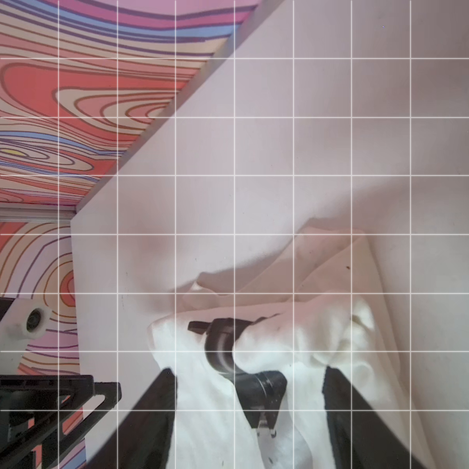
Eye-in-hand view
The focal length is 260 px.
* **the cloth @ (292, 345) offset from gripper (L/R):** Right by 0.025 m
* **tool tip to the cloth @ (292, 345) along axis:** 0.036 m
